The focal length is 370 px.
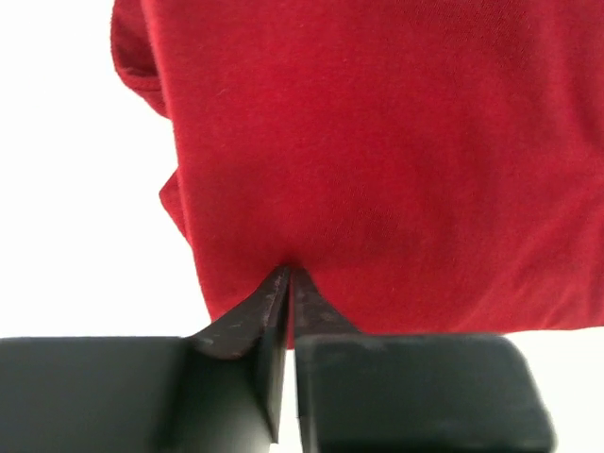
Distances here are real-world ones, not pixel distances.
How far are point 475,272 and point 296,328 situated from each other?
0.380 ft

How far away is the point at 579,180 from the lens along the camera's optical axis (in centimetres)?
16.3

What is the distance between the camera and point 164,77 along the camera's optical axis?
4.68 inches

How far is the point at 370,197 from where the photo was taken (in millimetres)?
145

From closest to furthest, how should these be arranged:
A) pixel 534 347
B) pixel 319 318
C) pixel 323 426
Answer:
pixel 323 426, pixel 319 318, pixel 534 347

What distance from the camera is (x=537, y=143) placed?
6.06 inches

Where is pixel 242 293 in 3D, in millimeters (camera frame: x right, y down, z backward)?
(-25, 24, -147)

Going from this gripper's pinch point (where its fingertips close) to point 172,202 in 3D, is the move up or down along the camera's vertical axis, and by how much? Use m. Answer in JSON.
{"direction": "up", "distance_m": 0.027}

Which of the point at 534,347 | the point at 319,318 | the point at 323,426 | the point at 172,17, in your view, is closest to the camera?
the point at 323,426

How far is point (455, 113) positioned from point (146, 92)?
0.371 ft

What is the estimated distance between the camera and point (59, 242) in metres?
0.17

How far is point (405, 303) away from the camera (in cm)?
16.7

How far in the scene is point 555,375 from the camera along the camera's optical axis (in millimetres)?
266

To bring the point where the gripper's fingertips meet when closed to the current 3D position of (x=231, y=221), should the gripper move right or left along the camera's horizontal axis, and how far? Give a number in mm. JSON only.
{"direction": "left", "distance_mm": 21}

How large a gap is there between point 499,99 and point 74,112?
0.17 meters

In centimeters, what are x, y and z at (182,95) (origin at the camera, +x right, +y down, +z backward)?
(-4.0, -4.5, -12.1)

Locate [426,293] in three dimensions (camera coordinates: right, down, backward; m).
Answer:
(0.055, 0.028, -0.167)

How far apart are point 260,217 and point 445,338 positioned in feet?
0.36

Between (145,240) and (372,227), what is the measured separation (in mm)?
109

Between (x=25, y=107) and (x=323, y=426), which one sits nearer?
(x=323, y=426)

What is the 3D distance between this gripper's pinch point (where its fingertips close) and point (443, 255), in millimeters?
68

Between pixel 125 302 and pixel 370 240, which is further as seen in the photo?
pixel 125 302

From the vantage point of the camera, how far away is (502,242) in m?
0.17

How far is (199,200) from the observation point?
0.13 meters

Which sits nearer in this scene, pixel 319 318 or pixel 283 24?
pixel 319 318

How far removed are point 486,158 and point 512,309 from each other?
8.3cm

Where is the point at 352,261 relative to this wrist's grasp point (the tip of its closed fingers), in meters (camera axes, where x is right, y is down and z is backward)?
(0.026, -0.004, -0.004)
